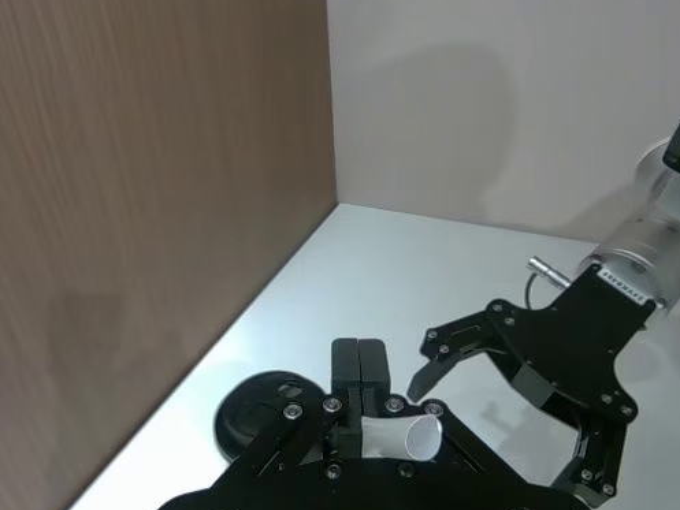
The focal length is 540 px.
The spot at pixel (212,177) is less than 100 centimeters from camera, true?
yes

Depth of the spot at pixel (241,33) from the viewer in cm? Digits only.
57.1

Which object lies further away from the lens, the spot at pixel (535,317) or the spot at pixel (162,82)?
spot at pixel (162,82)

